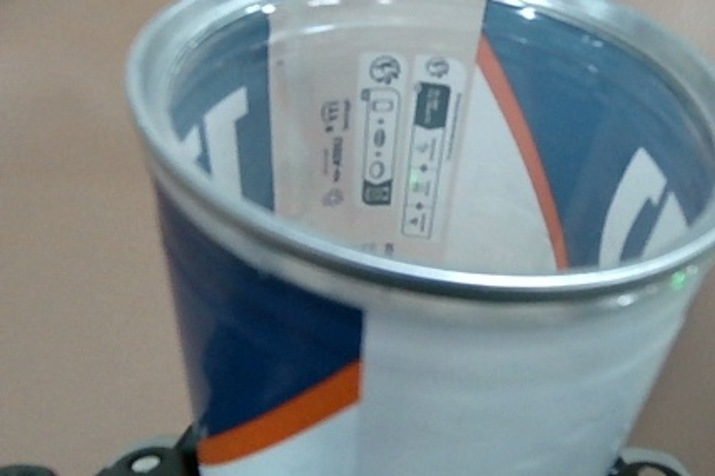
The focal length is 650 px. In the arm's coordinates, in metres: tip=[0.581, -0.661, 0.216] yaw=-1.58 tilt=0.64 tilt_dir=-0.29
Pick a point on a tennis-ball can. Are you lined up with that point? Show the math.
Tennis-ball can: pixel (438, 276)
Spot straight below the gripper: (402, 425)
Gap right in the picture: about -0.011 m (as if seen from straight overhead; perspective puts the point's pixel right of the landing spot)
Gap up in the picture: about -0.002 m
Picture right, in the arm's axes = (cos(yaw), sin(yaw)) = (cos(-1.58), sin(-1.58)) = (-0.009, -1.000)
Picture up, in the arm's axes = (-sin(yaw), cos(yaw)) = (1.000, -0.009)
Move = gap right * picture right + gap up * picture up = -0.011 * (-0.009, -1.000) + (-0.002) * (1.000, -0.009) = (-0.002, 0.011) m
New position = tip + move = (0.581, -0.661) + (-0.002, 0.011) = (0.579, -0.650) m
Distance to move = sqrt((-0.002)^2 + 0.011^2) = 0.011 m
Lined up (within 0.02 m)? 0.011 < 0.02, so yes
